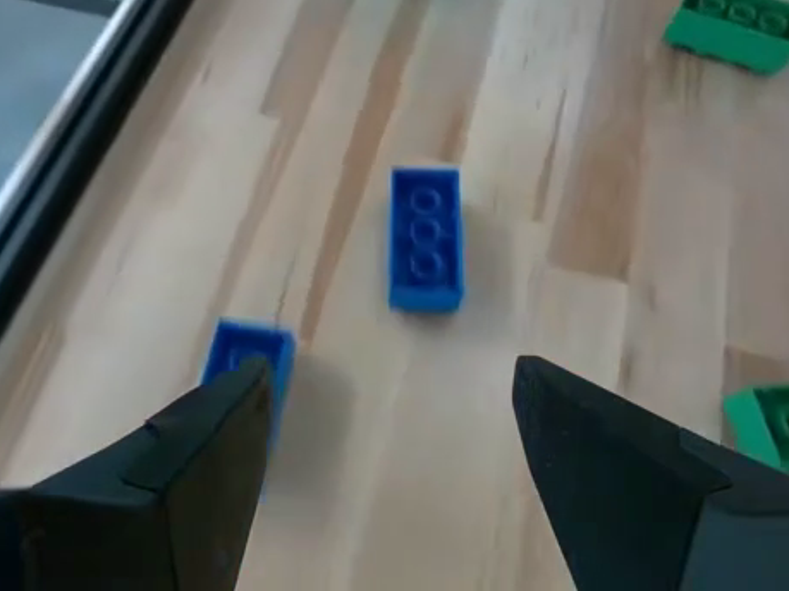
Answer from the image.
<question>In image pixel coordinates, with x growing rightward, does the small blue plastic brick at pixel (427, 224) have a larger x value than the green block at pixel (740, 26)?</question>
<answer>No</answer>
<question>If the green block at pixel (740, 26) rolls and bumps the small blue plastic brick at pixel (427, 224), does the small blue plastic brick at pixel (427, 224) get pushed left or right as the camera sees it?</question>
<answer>Left</answer>
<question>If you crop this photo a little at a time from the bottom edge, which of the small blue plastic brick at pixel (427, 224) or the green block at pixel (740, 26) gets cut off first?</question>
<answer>The small blue plastic brick</answer>
